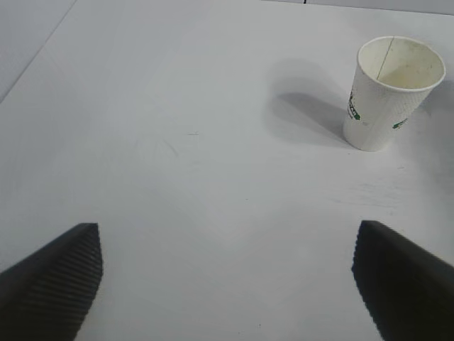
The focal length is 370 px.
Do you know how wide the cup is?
3.0 inches

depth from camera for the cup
17.1 inches

